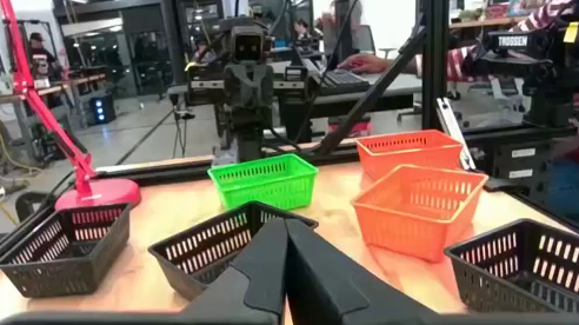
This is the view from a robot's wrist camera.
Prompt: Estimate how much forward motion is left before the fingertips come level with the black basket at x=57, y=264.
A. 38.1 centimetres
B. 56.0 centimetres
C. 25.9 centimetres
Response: C.

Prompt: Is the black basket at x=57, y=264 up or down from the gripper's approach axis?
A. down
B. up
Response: A.

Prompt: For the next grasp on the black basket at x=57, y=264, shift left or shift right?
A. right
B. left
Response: B.

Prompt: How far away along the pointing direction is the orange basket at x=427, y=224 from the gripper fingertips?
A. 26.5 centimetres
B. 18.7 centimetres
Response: A.

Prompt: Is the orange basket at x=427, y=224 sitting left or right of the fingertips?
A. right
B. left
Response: A.

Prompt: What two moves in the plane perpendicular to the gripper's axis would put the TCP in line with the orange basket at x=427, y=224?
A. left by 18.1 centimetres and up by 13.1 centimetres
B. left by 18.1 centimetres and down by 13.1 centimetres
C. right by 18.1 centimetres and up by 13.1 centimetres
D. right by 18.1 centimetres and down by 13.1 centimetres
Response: D.

